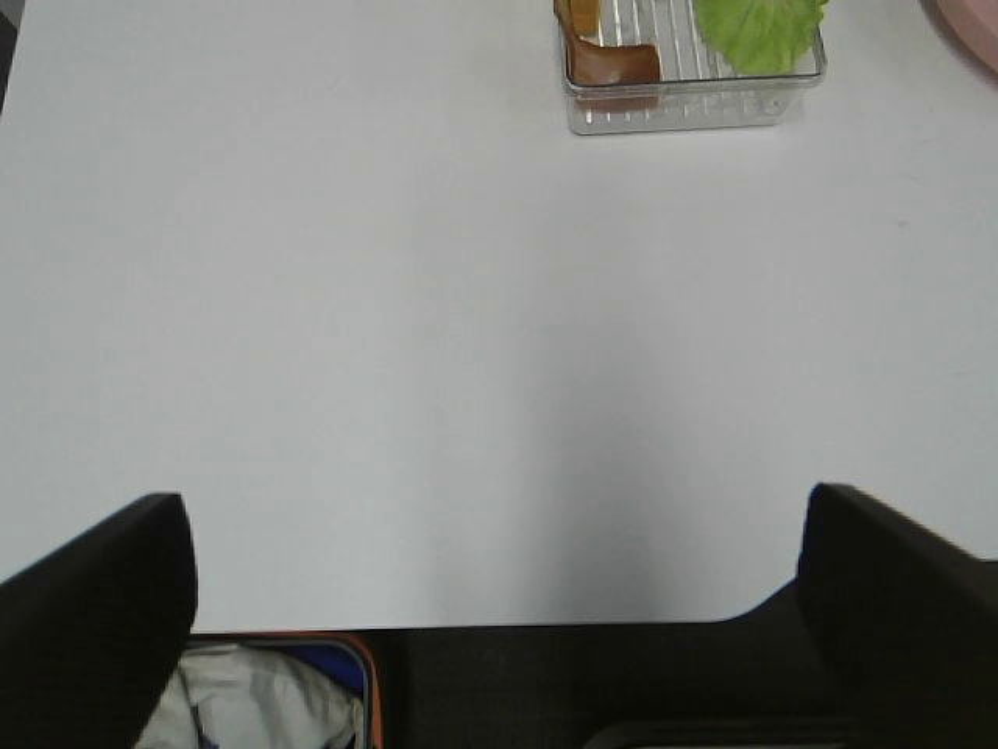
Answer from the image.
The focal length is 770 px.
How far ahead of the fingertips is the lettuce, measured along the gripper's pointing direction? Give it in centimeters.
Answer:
about 36.4 cm
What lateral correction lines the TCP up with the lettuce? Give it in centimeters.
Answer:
right: 15.3 cm
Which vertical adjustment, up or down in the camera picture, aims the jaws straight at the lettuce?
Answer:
up
